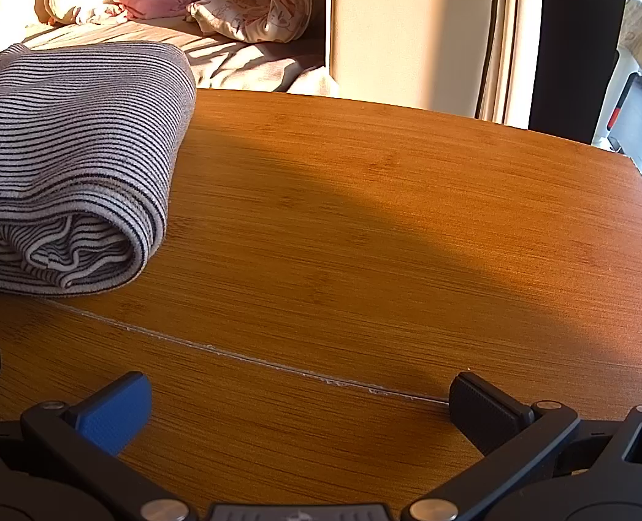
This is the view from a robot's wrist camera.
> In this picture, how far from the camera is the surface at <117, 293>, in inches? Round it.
That's 7 in.
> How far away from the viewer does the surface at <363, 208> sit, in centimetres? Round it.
It's 24 cm away.
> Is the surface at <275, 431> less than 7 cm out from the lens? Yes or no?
No.
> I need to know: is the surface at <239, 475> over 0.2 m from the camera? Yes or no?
No.
